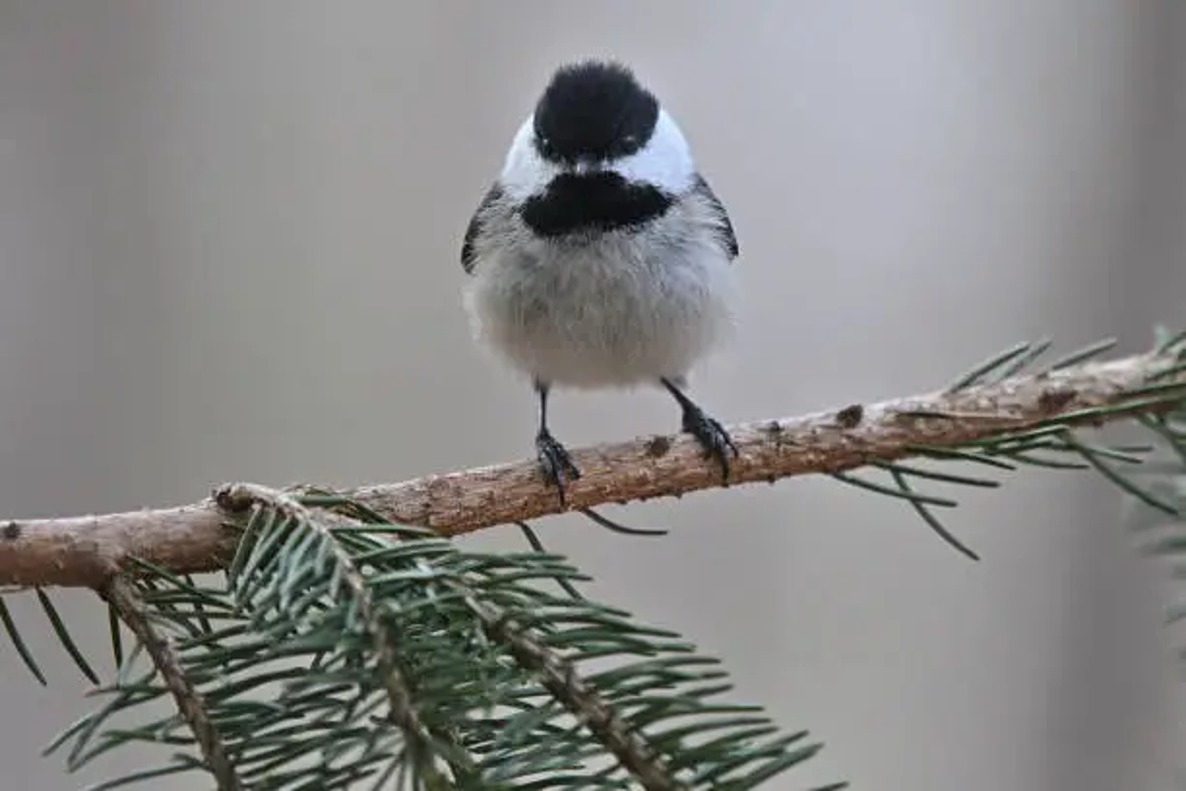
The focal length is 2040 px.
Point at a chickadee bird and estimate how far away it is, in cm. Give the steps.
Position in the image: (601, 254)
Edge pixels: (562, 499), (582, 64)
Size in the image = √((582 − 562)² + (499 − 64)²) = 435 px
True size ≈ 9.1 cm
Depth = focal length × true size / size in the image = 2040 × 9.1 / 435 = 42.7 cm
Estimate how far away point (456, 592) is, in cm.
26.2
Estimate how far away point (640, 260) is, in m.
0.421
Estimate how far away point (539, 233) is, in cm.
42.5
